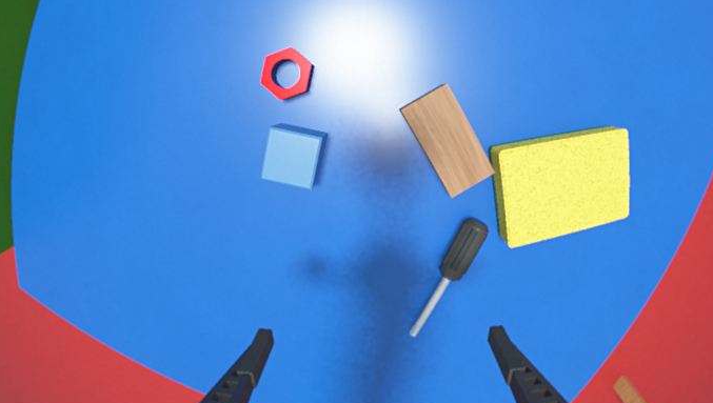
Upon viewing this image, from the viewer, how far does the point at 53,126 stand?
258mm

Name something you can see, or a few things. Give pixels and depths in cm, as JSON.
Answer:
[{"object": "screwdriver", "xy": [456, 262], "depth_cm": 25.8}, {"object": "block", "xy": [447, 139], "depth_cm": 23.4}, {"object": "sponge", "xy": [559, 183], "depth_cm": 23.1}, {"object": "nut", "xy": [273, 69], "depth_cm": 23.3}]

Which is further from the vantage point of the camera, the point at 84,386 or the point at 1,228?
the point at 84,386

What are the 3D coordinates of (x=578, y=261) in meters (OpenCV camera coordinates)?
(0.200, 0.053, 0.278)

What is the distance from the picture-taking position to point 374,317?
0.30 m

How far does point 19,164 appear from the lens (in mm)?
270

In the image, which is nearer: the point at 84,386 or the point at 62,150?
the point at 62,150

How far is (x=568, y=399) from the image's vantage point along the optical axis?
0.33 m

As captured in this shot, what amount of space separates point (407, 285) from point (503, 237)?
88 millimetres

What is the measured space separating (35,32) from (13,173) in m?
0.15

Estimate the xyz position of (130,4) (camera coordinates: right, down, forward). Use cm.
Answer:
(-19.0, -16.5, 22.8)

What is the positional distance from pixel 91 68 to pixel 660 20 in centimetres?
50.6

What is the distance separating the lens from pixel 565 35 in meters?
0.23

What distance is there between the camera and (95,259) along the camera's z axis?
29.6cm

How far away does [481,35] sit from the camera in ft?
0.76

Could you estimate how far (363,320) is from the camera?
0.30 m

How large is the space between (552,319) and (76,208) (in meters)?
0.48
